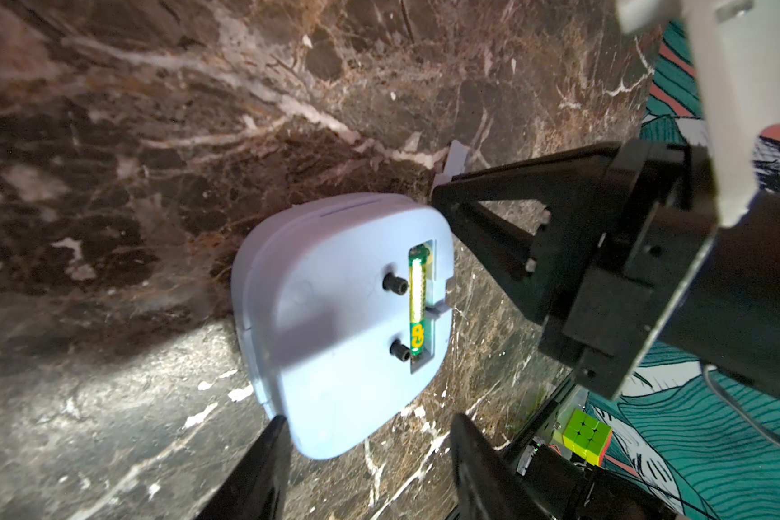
[request] The green battery @ [419, 253]: left or right of the hand?
[reply] Right
[request] What distance along the pointing axis separates the jaws from the green battery @ [419, 253]? Answer in cm.
[reply] 5.2 cm
[request] In camera terms, does the TCP go up or down to point at the green battery @ [419, 253]?
[reply] Up
